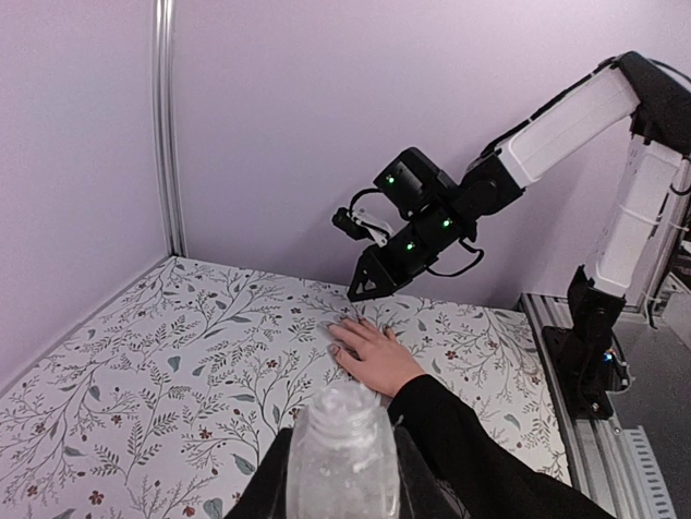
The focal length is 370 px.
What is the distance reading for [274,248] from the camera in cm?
74.5

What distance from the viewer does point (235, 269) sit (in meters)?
0.691

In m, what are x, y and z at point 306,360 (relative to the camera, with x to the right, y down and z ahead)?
(-0.052, 0.135, 0.485)

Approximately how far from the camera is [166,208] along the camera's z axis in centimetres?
72.6

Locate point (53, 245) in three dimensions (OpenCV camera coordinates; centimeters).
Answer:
(-44.7, -2.0, 44.9)

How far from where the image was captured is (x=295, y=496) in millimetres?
63

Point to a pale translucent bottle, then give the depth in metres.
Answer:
(342, 435), 0.067 metres

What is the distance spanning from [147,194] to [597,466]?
2.817ft

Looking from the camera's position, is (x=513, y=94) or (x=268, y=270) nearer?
(x=513, y=94)

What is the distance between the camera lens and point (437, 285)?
2.315ft

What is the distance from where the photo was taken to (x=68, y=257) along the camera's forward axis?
0.482m

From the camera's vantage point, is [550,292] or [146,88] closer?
[146,88]

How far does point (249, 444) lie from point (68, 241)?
1.398 feet

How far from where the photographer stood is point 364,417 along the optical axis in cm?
6.9

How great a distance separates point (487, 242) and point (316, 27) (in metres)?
0.488

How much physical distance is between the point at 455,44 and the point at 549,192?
0.303 m

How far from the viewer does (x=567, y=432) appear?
0.365 metres

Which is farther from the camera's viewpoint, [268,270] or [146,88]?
[268,270]
